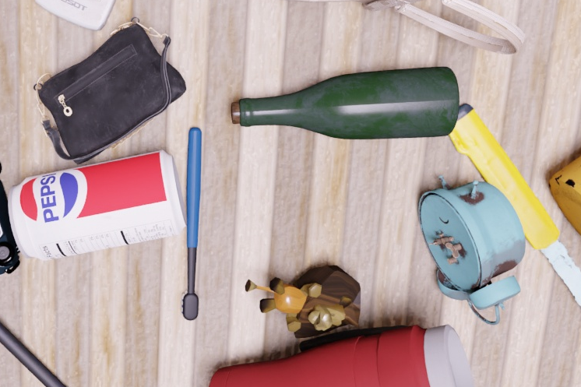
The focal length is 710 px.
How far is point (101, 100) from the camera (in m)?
0.544
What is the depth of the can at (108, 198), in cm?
58.2
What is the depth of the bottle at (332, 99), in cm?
57.1
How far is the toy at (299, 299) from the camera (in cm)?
59.9
